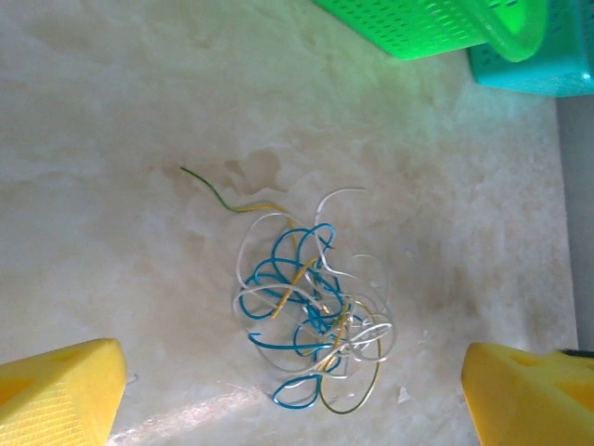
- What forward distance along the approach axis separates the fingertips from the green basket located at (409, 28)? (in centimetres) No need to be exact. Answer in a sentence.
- Along where the gripper points, the separation between its tips and the green basket located at (409, 28) is 22 centimetres.
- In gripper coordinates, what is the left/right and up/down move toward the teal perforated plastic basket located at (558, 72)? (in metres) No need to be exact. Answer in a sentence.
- Move the gripper 0.24 metres to the right and 0.05 metres up.
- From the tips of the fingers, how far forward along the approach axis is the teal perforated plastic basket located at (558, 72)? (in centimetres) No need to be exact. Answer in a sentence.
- Ignoring sideways offset, the teal perforated plastic basket located at (558, 72) is ahead of the fingertips along the gripper's pointing direction by 29 centimetres.
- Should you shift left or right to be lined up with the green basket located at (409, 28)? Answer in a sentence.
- From the hand's current position, the green basket located at (409, 28) is to the right.
